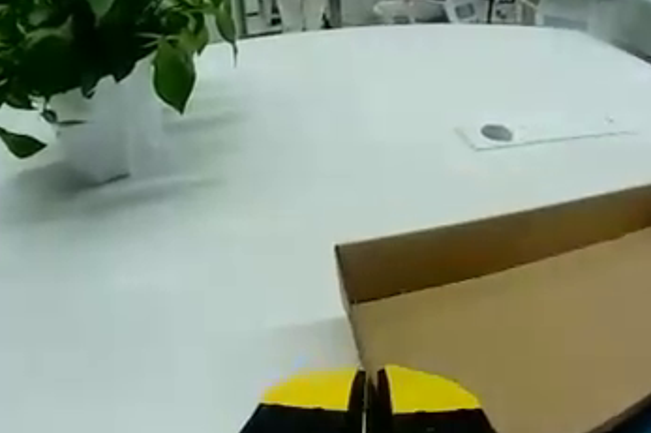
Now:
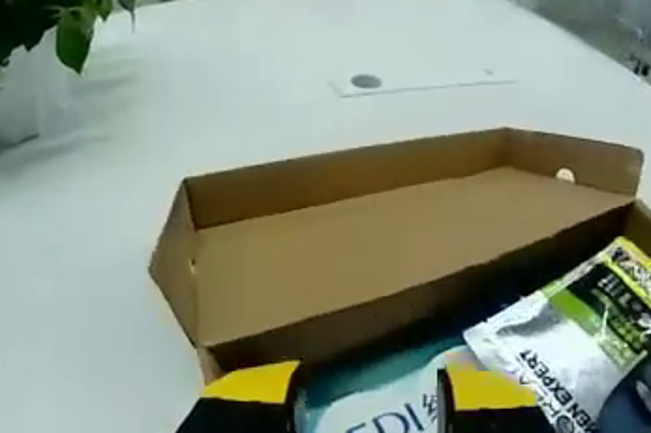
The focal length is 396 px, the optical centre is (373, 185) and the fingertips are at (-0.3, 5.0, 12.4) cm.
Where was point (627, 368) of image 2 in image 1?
out of view
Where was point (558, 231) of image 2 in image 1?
out of view
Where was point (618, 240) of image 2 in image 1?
out of view
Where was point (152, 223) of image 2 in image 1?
[295, 292]
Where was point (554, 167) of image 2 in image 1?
out of view
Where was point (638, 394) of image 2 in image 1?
out of view
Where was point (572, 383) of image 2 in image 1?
out of view
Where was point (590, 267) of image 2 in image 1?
out of view
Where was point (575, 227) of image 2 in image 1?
out of view
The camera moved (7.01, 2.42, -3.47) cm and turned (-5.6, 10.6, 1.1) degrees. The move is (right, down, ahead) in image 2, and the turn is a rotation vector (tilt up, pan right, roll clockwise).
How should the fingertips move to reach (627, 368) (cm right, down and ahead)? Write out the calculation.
In image 1: out of view, so can't triangulate
Estimated depth ≈ 16.8 cm
Right of the camera ≈ 14.0 cm
Down from the camera ≈ 10.1 cm
Offset = (right, down, depth) - fingertips = (14.0, 10.1, 16.8) - (-0.3, 5.0, 12.4) = (14.3, 5.1, 4.4) cm
Is that point where the fingertips would close? no
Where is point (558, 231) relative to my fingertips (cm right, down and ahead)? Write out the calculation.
In image 1: out of view, so can't triangulate
Estimated depth ≈ 21.1 cm
Right of the camera ≈ 10.7 cm
Down from the camera ≈ 2.7 cm
Offset = (right, down, depth) - fingertips = (10.7, 2.7, 21.1) - (-0.3, 5.0, 12.4) = (11.0, -2.3, 8.7) cm
Is that point where the fingertips would close? no
